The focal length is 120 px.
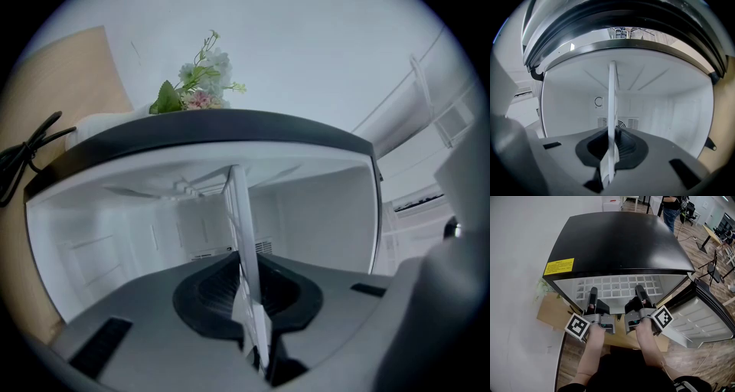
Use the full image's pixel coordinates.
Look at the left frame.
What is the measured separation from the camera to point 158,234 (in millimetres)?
220

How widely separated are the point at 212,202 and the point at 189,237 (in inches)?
3.71

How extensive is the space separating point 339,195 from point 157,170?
19.7cm

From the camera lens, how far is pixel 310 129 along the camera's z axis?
0.215 ft

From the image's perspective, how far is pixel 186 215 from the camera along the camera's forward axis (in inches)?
9.33

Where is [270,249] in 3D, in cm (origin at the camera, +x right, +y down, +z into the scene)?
(6.7, 13.8, 27.9)

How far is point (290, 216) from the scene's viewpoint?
0.246 meters

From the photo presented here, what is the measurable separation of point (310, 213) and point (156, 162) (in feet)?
0.718

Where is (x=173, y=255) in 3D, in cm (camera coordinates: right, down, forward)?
(-16.4, 13.8, 22.5)

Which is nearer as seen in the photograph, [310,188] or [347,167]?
[347,167]

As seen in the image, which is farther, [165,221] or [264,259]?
[165,221]

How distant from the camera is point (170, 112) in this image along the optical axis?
4.5 centimetres

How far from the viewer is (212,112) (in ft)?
0.164

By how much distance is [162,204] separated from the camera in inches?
8.77

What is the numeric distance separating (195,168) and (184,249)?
9.33 inches

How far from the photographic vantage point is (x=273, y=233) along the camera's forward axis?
0.282m

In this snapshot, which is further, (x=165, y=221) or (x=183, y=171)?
(x=165, y=221)
